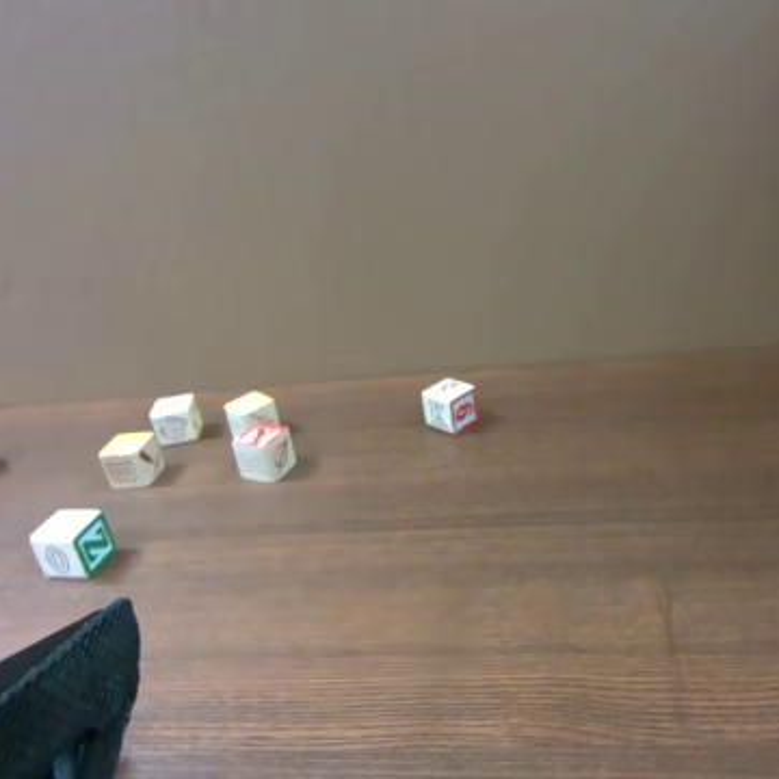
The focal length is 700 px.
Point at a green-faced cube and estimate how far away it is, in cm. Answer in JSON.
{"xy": [72, 539], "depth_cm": 40.7}
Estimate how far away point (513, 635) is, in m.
0.343
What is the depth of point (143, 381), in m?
0.665
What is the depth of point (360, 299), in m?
0.620
